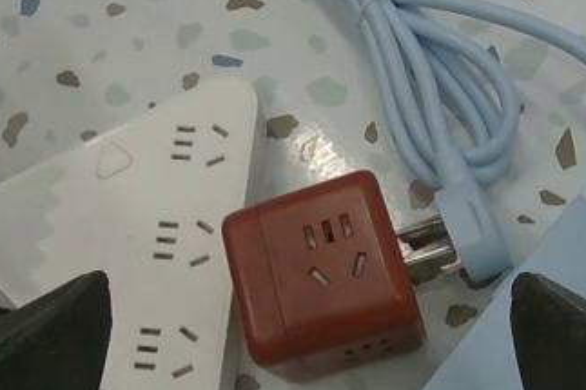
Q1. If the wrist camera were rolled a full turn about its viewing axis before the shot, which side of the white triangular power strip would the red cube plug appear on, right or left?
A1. Right

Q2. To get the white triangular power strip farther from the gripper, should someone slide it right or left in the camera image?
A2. Left

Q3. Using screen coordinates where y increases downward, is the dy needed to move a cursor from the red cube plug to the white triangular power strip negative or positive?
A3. Negative

